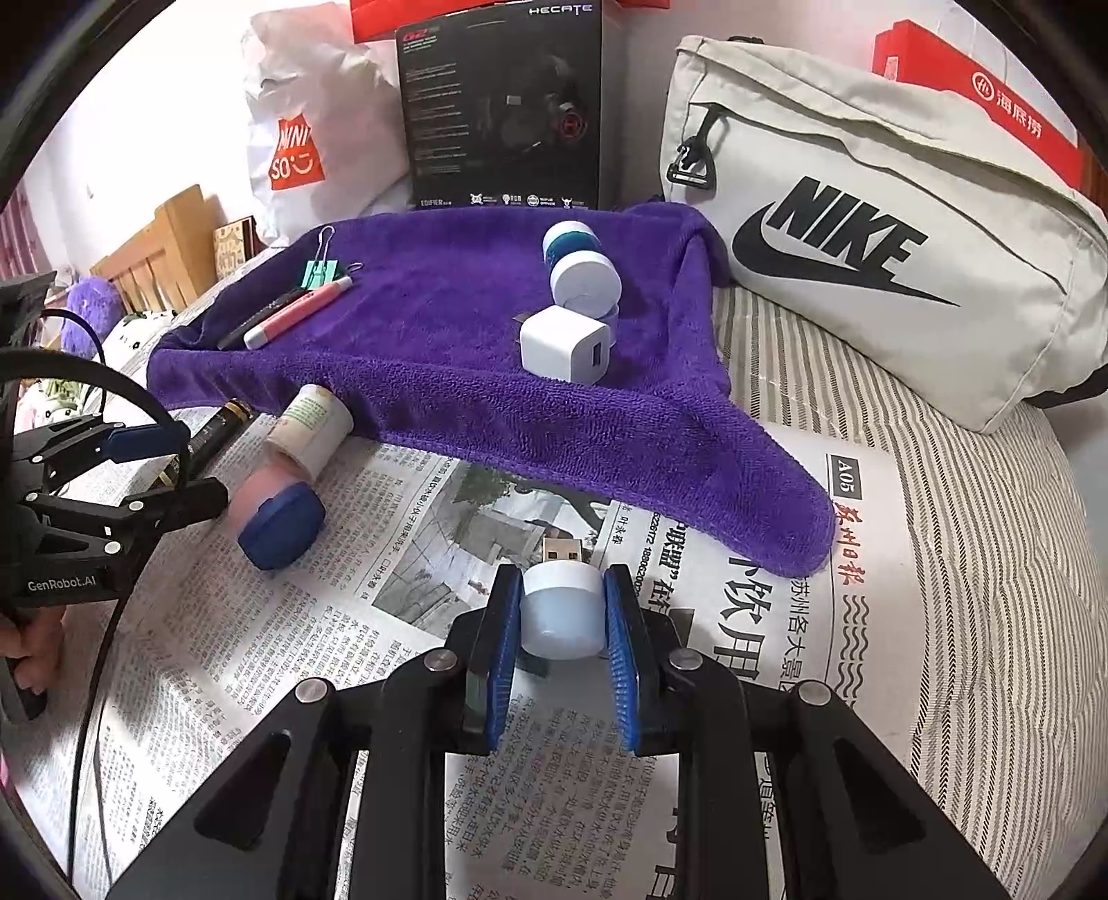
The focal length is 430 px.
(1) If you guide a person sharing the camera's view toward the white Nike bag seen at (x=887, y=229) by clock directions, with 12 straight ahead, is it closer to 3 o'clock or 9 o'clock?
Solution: 3 o'clock.
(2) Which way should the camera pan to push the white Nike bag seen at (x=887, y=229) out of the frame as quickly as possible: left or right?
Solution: Left.
